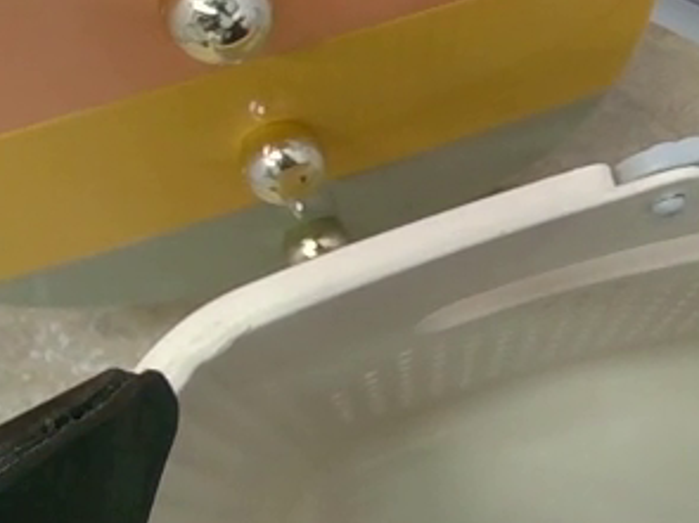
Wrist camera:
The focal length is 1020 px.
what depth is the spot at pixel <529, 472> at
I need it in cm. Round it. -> Around 39 cm.
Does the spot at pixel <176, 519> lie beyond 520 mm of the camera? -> No.
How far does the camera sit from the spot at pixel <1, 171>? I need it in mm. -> Around 257 mm.
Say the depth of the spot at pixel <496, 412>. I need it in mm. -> Around 392 mm.
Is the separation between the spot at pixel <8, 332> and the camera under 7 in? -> No.
